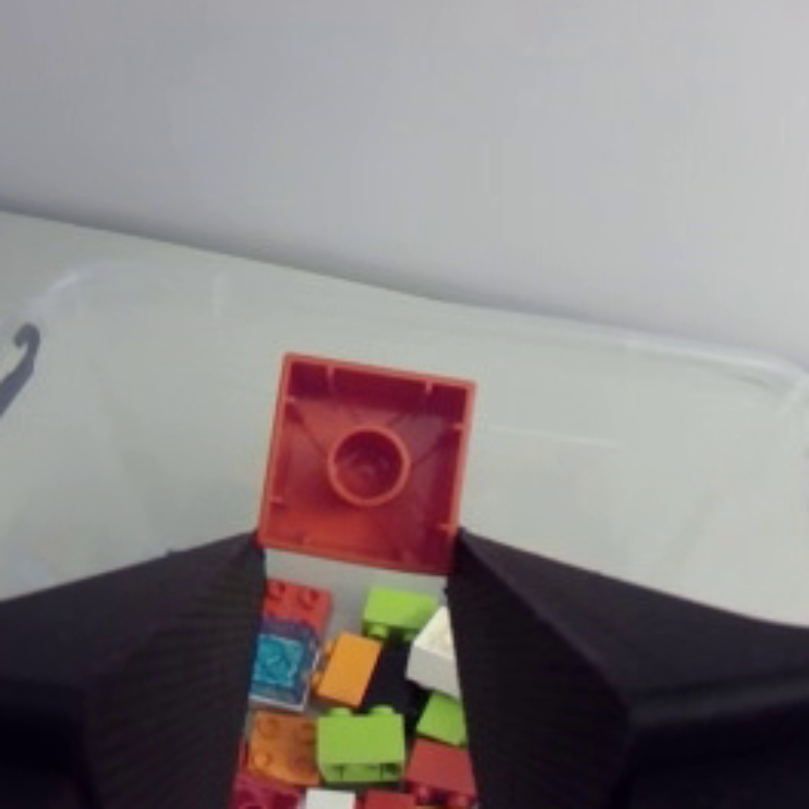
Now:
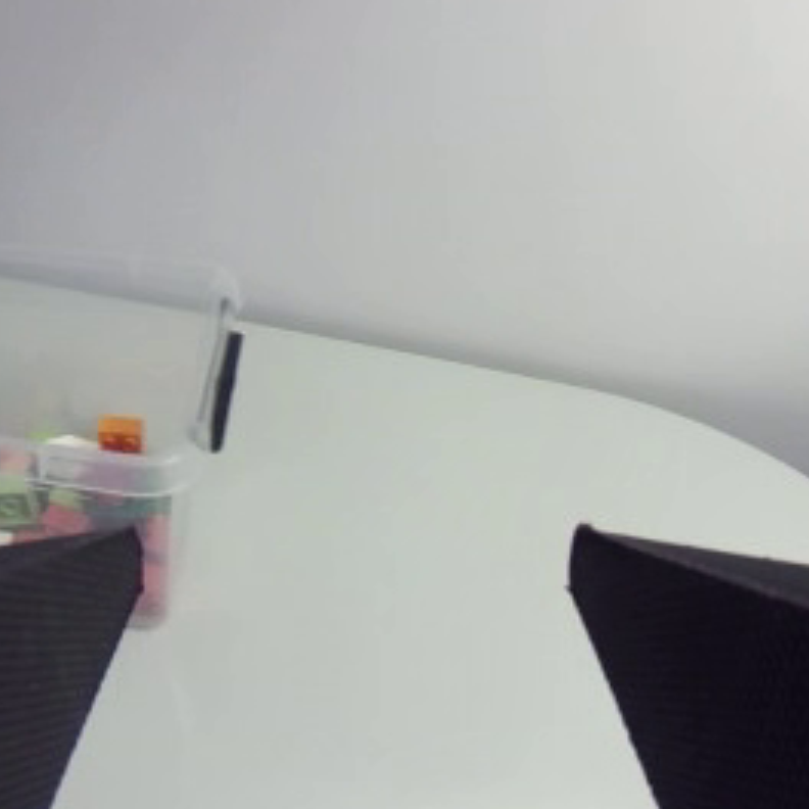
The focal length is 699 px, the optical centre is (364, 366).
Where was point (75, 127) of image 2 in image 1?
[391, 53]
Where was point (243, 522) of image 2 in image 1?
hidden
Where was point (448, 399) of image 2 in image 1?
out of view
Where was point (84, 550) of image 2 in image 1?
on the gripper
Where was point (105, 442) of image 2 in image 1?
hidden
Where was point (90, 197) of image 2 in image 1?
[414, 159]
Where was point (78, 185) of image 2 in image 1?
[394, 141]
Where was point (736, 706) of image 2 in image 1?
on the gripper
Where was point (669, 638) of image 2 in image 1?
on the gripper
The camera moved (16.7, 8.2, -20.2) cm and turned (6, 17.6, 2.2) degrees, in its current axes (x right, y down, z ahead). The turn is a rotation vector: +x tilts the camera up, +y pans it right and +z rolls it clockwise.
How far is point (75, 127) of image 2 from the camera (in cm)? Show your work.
Same point in image 1: (391, 53)
Lens distortion: too large to triangulate
Depth ≈ 61.4 cm
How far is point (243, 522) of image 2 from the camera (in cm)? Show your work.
Same point in image 1: hidden, so can't triangulate
Depth ≈ 49.9 cm
